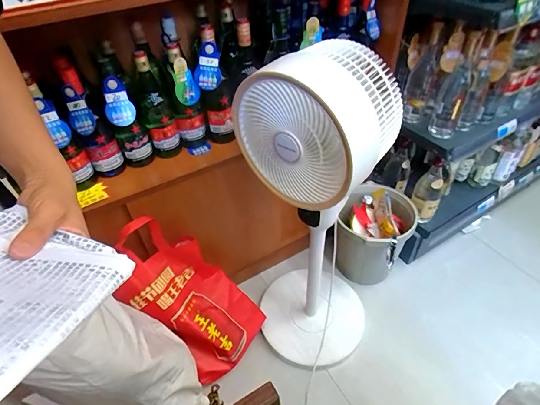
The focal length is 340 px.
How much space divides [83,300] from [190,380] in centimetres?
57.7

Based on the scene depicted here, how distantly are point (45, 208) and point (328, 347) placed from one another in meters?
0.904

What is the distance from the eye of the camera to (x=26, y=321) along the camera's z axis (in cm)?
21.7

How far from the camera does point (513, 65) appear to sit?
102.7cm

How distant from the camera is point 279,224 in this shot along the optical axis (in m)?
1.168

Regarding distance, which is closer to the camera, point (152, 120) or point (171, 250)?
point (152, 120)

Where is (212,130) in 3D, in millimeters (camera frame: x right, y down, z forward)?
(-145, -182, 854)

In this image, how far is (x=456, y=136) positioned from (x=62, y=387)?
3.756 feet

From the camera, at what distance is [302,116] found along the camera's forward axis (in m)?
0.502

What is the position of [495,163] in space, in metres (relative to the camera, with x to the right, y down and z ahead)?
(0.831, -0.145, 1.248)

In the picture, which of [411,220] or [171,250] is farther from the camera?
[411,220]

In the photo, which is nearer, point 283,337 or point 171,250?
point 171,250

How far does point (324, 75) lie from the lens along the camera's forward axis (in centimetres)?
54.0

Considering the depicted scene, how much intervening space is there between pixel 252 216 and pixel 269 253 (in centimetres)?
22.1

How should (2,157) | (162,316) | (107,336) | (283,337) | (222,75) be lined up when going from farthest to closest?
1. (283,337)
2. (162,316)
3. (222,75)
4. (107,336)
5. (2,157)

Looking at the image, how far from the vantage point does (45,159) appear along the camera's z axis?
0.361m

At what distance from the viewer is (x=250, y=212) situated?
1080 millimetres

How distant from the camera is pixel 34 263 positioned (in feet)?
0.918

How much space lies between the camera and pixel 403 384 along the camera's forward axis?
1.078 meters

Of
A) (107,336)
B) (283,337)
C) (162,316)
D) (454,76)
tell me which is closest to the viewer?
(107,336)

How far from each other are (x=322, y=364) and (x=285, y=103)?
77.4 cm

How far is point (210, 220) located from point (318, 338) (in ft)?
1.549

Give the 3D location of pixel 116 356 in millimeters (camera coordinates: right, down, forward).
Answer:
(-239, 239, 526)
